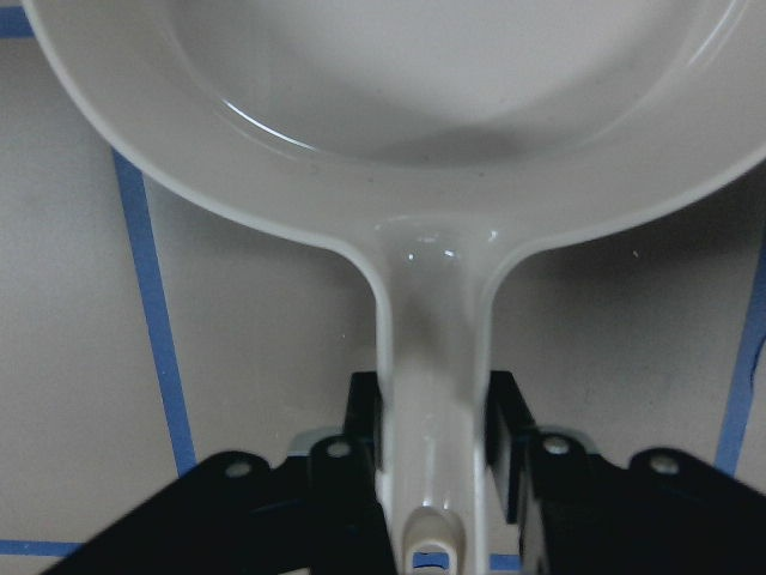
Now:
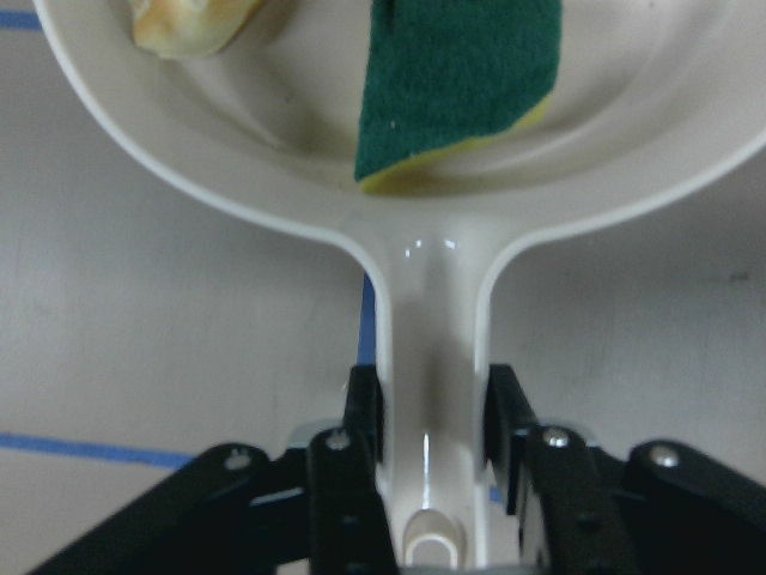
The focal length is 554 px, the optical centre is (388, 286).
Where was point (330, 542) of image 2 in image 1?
on the gripper
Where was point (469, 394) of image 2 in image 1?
moved
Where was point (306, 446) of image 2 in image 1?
on the gripper
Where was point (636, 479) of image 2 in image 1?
on the gripper
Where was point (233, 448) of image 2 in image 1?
on the gripper
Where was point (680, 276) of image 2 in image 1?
out of view
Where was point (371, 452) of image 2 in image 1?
on the gripper
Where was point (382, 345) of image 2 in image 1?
moved
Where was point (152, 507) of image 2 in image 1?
on the gripper
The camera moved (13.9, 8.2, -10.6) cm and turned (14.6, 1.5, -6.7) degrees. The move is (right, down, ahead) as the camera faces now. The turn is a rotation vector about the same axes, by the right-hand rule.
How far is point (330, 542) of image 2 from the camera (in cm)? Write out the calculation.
Same point in image 1: it moves with the camera, so can't triangulate
Estimated depth ≈ 8.2 cm
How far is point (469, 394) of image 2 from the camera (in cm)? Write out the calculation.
Same point in image 1: it moved, so can't triangulate
Estimated depth ≈ 14.6 cm
